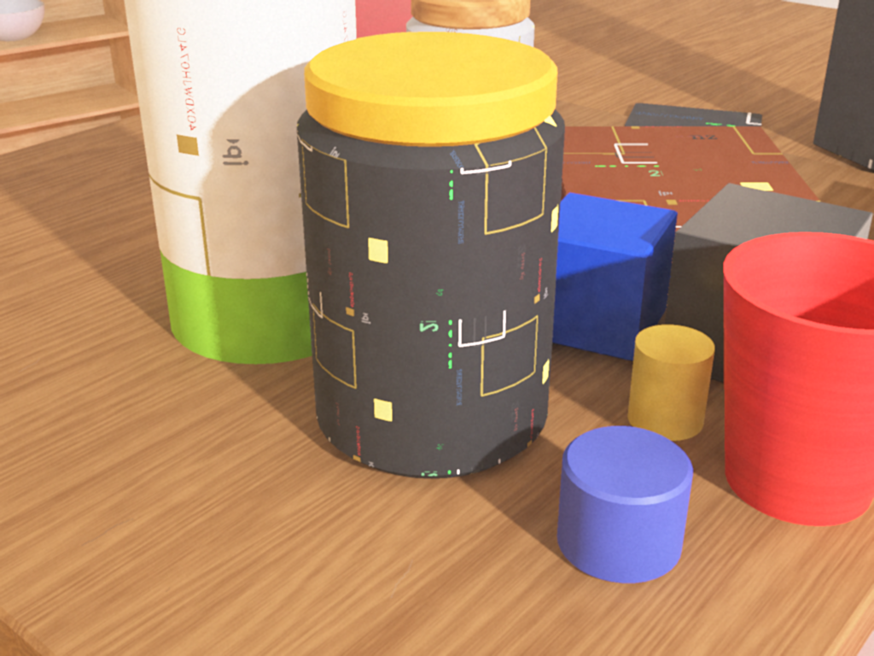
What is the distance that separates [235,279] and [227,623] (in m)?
0.154

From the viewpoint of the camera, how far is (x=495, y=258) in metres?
0.332

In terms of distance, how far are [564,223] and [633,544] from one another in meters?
0.163

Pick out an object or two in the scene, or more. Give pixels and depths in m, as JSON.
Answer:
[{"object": "jar", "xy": [431, 247], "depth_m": 0.325}, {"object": "block", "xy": [610, 272], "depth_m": 0.425}]

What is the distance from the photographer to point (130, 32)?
402 millimetres

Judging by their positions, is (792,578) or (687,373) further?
(687,373)

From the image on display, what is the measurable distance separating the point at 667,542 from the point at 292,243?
189 mm

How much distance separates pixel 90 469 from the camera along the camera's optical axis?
1.249 ft

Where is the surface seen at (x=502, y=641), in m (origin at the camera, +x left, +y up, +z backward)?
(-0.019, -0.091, -0.309)

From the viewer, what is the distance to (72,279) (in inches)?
20.16

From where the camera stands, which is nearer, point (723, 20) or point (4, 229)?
point (4, 229)

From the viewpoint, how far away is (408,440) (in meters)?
0.361

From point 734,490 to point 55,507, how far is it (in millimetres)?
234

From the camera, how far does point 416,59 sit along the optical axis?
343 mm

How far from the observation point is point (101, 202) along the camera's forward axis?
1.957ft

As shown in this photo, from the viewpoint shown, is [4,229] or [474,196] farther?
[4,229]

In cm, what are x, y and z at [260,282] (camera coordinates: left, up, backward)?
(7.1, 1.8, -42.5)

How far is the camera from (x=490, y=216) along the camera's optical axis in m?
0.324
